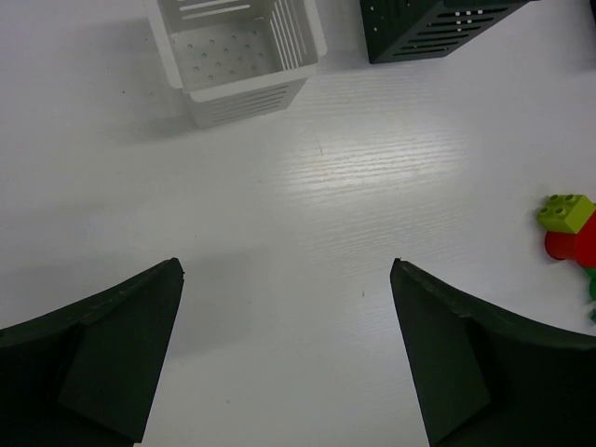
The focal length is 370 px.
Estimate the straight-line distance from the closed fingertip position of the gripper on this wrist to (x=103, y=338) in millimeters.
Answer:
73

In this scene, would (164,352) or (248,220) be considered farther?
(248,220)

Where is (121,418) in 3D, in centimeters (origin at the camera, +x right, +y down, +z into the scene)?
(-5.0, 5.4, 10.0)

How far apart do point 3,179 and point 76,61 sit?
101 millimetres

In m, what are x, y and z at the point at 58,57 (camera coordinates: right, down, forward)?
(-0.178, -0.122, 0.263)

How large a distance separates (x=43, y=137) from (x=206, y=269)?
154 millimetres

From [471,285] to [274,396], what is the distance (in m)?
0.21

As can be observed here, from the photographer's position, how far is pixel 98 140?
0.894ft

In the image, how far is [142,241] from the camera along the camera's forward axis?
283mm

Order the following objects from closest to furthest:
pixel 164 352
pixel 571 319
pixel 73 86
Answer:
pixel 164 352, pixel 73 86, pixel 571 319

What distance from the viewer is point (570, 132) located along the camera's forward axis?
35.6 cm

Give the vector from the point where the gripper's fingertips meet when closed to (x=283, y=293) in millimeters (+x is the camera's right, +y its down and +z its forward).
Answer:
(-8, 41, 159)

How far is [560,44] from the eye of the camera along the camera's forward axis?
1.138ft

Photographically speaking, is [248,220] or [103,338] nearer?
[103,338]

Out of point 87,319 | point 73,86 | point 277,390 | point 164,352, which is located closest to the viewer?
point 87,319

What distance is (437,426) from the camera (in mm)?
102

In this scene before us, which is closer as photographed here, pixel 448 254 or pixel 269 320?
pixel 269 320

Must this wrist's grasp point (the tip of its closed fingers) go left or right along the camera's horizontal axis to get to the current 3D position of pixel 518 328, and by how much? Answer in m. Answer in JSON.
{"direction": "right", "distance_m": 0.053}

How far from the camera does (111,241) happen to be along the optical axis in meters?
0.28

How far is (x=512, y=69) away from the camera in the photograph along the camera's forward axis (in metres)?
0.34

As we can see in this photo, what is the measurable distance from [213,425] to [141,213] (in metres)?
0.18

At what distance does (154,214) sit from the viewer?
0.931 feet

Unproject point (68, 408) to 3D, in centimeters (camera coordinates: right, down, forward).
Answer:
(-5.0, 4.0, 7.8)

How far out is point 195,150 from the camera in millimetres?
287

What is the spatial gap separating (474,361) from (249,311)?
24.2 centimetres

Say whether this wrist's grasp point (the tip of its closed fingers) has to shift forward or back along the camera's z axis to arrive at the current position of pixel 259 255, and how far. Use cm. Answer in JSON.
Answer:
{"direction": "forward", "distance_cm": 15.3}
